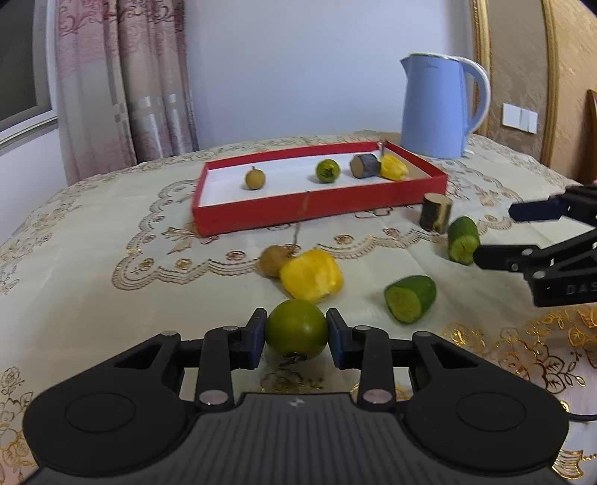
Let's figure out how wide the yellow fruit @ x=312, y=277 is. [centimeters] Approximately 4.3 centimeters
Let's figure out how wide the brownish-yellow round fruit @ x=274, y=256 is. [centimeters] Approximately 2.0 centimeters
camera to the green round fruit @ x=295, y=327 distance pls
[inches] Approximately 5.1 inches
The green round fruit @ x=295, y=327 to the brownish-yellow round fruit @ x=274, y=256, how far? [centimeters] Approximately 9.9 centimeters
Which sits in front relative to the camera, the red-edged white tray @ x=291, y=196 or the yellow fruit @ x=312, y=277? The yellow fruit
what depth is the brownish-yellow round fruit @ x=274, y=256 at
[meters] Approximately 0.221 meters
